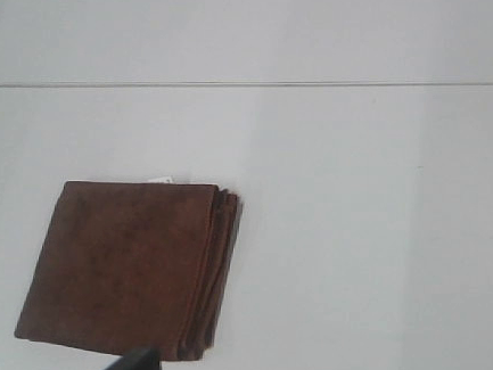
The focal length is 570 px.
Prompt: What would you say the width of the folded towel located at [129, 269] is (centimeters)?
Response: About 17 cm

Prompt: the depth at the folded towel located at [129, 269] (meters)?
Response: About 0.49 m

